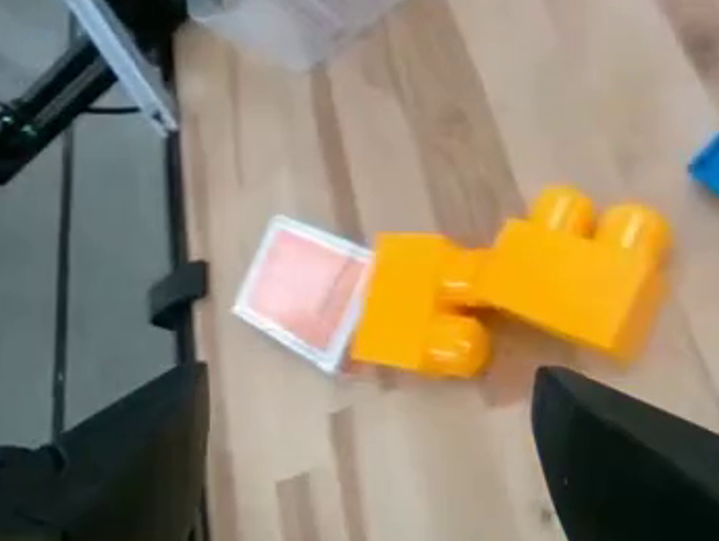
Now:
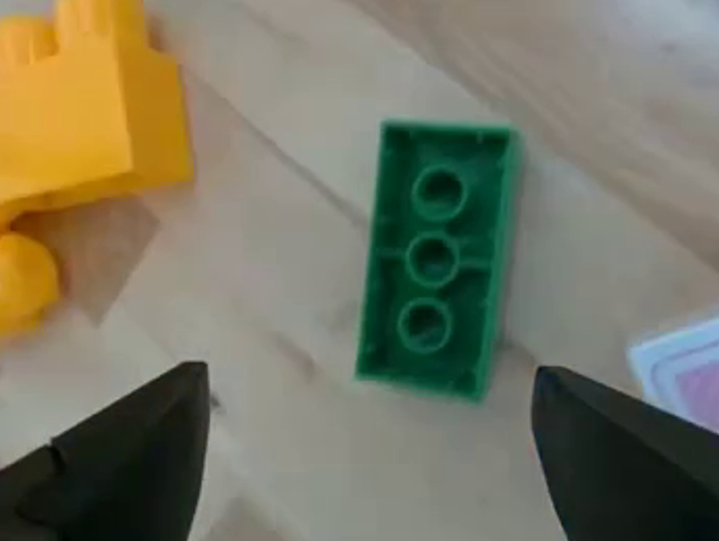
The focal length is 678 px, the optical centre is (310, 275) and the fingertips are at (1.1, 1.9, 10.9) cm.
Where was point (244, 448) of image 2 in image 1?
out of view
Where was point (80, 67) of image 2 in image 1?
[607, 264]
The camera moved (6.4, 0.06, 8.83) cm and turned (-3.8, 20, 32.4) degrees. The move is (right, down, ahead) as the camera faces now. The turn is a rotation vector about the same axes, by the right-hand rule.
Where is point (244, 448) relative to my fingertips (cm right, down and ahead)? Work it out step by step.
Match in image 1: out of view, so can't triangulate
Depth ≈ 21.3 cm
Right of the camera = (x - centre x) × depth / focal length = (244 - 310) × 21.3 / 678 = -2.1 cm
Down from the camera = (y - centre y) × depth / focal length = (448 - 275) × 21.3 / 678 = 5.4 cm
From the fingertips = (right, down, depth) - fingertips = (-2.1, 5.4, 21.3) - (1.1, 1.9, 10.9) = (-3.2, 3.5, 10.4) cm
Between the fingers? no
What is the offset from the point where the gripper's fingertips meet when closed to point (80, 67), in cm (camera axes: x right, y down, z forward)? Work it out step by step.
Match in image 1: (607, 264)
Lens distortion: small
Corrected for the turn = (607, 264) rotated by (3.8, -20, -32.4) degrees = (307, 139)
Parallax in x = 307 - 80 = 227 px
Pixels from centre = 307 - 310 = -3 px
Depth = (focal length × move right - pixels from centre × move ahead) / parallax = (678 × 6.4 - (-3) × 8.83) / 227 = (4339.2 - (-26.49)) / 227 = 4365.69 / 227 = 19.2 cm
Right of the camera = (x - centre x) × depth / focal length = (80 - 310) × 19.2 / 678 = -6.5 cm
Down from the camera = (y - centre y) × depth / focal length = (67 - 275) × 19.2 / 678 = -5.9 cm
From the fingertips = (right, down, depth) - fingertips = (-6.5, -5.9, 19.2) - (1.1, 1.9, 10.9) = (-7.6, -7.8, 8.3) cm
Between the fingers? no
